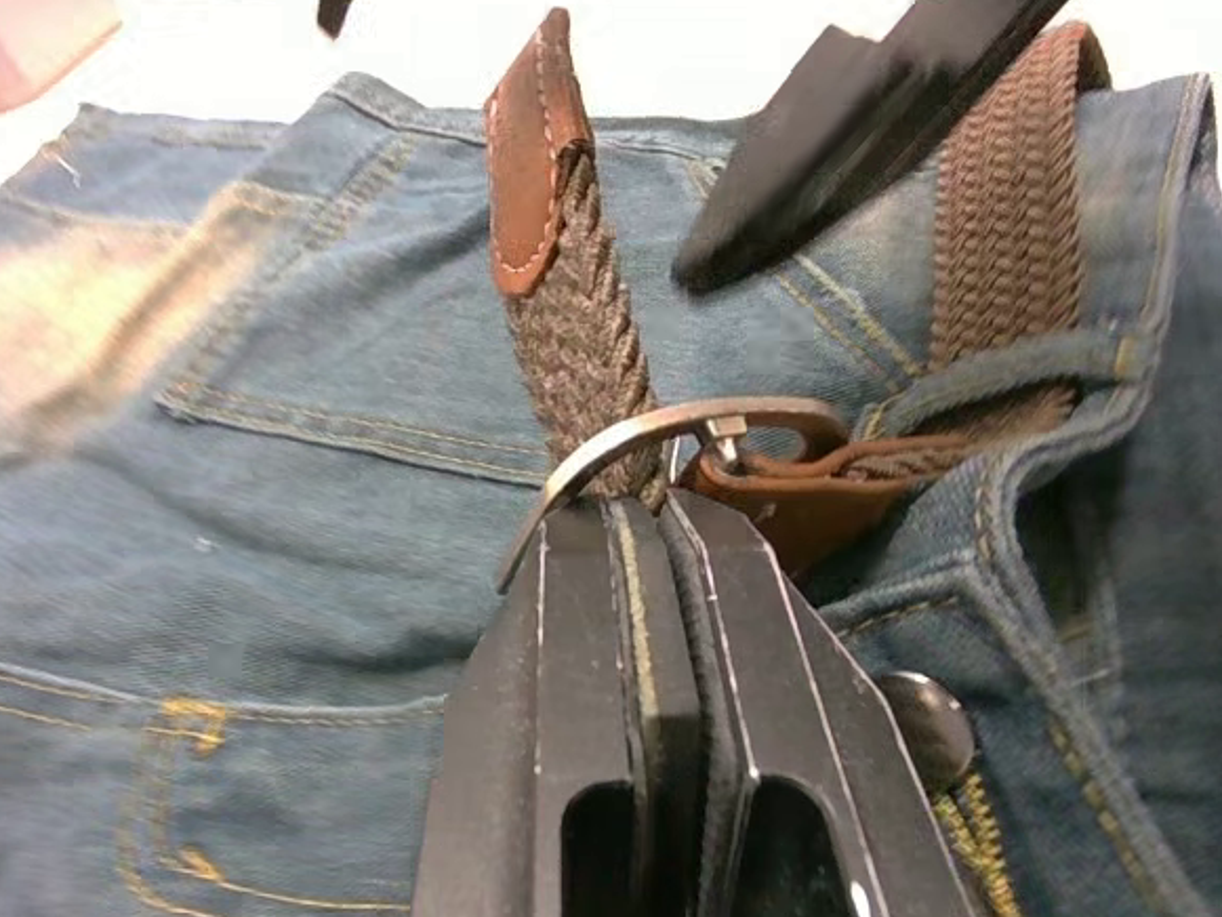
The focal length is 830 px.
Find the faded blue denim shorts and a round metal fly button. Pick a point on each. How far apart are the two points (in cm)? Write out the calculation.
Faded blue denim shorts: at (249, 459), depth ≈ 23.0 cm
Round metal fly button: at (932, 718), depth ≈ 9.5 cm
Gap in the image plane ≈ 14.1 cm
Depth gap = 23.0 - 9.5 = 13.5 cm
Total distance = √(gap in the image plane² + depth gap²) = √(14.1² + 13.5²) = 19.5 cm
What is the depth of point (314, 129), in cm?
33.0
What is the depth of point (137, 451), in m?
0.242
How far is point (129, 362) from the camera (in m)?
0.275
